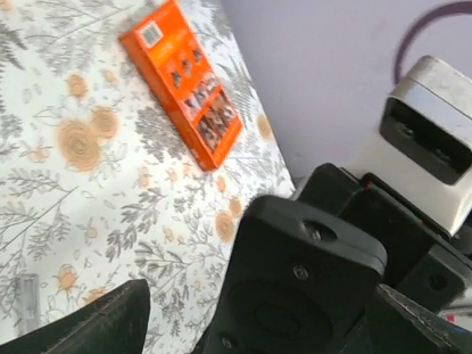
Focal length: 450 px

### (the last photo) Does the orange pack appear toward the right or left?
Left

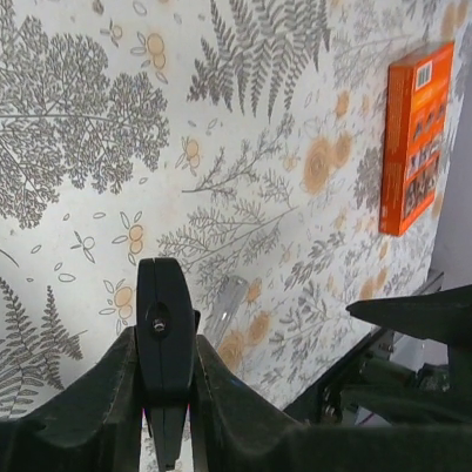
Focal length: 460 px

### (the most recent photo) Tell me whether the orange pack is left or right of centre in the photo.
Right

